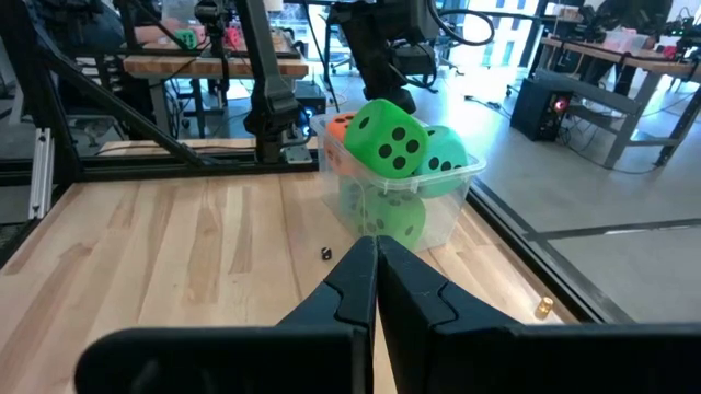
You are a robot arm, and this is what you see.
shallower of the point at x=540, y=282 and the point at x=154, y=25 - The point at x=540, y=282
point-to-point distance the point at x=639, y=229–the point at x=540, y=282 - 2.3 m
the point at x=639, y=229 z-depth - 2.2 m
